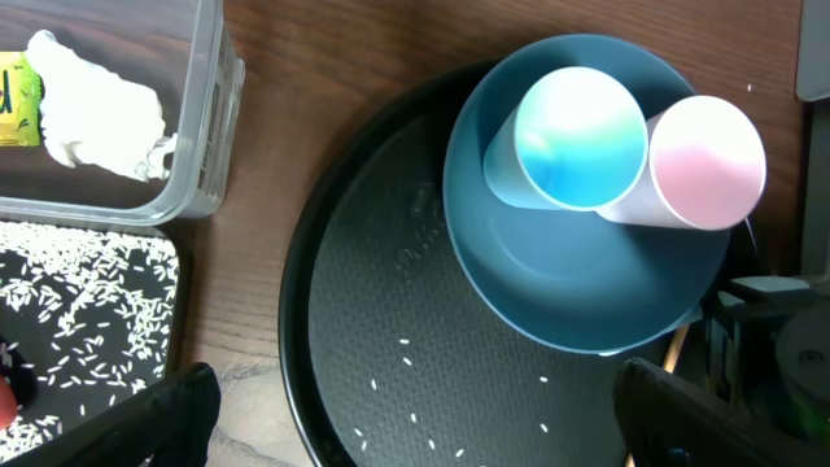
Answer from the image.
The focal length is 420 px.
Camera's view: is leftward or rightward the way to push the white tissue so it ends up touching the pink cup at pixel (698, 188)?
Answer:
Rightward.
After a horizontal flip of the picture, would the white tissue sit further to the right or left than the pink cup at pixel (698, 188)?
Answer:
Right.
